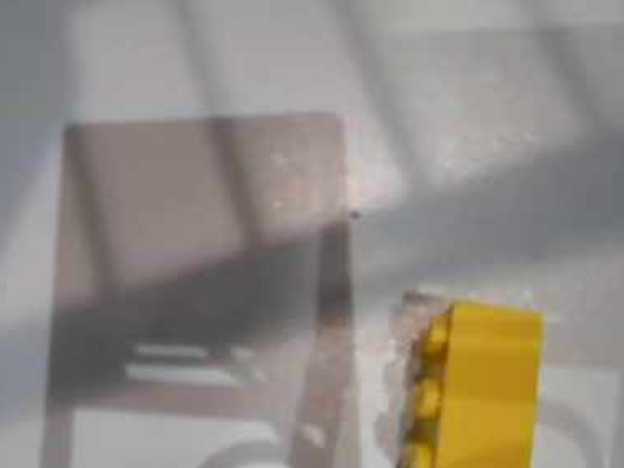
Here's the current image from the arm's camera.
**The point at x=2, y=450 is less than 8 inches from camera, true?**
Yes.

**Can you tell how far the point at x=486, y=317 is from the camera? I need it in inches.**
Approx. 2.9 inches.

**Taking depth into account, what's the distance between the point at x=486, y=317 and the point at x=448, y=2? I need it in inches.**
Approx. 2.0 inches.

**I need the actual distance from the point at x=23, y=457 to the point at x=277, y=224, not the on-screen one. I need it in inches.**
Approx. 2.2 inches.

